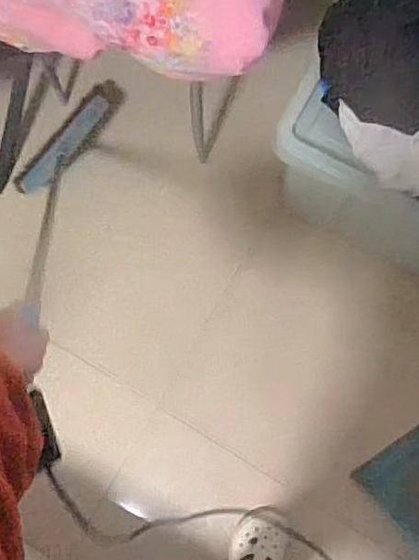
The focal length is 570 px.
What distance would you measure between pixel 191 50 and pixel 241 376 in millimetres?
660

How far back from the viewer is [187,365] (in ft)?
3.919

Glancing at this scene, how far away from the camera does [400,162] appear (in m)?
0.796

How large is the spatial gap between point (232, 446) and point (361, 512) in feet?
0.915

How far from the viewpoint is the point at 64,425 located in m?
1.171

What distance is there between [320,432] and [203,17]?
31.34 inches

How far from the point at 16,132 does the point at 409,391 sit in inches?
38.54

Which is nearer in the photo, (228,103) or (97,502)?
(97,502)

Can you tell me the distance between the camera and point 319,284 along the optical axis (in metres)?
1.181

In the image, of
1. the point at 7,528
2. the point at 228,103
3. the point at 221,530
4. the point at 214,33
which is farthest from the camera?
the point at 228,103

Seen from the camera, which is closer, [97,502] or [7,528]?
[7,528]

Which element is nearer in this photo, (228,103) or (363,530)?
(363,530)

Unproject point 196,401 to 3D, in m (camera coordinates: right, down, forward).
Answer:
(-0.030, 0.258, 1.187)

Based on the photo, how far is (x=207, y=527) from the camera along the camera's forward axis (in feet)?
3.630

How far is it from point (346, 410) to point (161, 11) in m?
0.805

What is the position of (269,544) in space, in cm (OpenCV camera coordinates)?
(11.2, 50.6, 107.2)

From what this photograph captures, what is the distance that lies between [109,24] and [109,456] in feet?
2.660

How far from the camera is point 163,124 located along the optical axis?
4.247 feet

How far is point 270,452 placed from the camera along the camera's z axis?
1166 millimetres

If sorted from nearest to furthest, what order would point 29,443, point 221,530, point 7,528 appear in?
point 7,528, point 29,443, point 221,530

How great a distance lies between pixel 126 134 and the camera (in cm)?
130.2

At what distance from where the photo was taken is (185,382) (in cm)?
119.0

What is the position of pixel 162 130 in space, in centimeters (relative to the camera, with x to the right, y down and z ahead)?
(-10.9, -33.0, 129.9)
